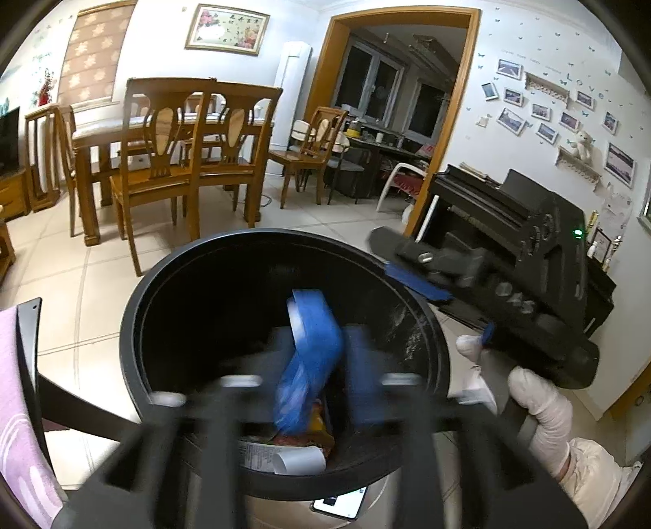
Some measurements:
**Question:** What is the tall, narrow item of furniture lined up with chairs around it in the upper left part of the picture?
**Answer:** A wooden dining table

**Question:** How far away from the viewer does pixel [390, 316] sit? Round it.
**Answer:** The range from the camera to pixel [390, 316] is 0.3 m.

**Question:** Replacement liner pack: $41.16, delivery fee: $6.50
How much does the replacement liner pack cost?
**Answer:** $41.16

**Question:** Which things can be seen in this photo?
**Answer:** There is a bin with rubbish in it, a dining table, wooden chairs, a phone, framed photos on a wall and a gloved hand.

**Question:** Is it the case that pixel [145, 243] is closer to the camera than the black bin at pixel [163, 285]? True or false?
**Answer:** False

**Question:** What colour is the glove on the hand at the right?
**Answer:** White

